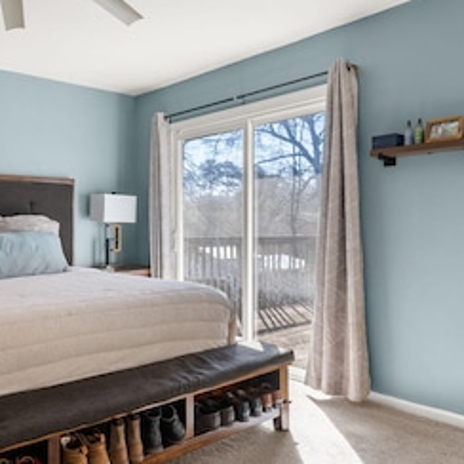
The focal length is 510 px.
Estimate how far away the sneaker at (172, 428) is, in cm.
233.2
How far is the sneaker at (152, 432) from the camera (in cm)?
226.0
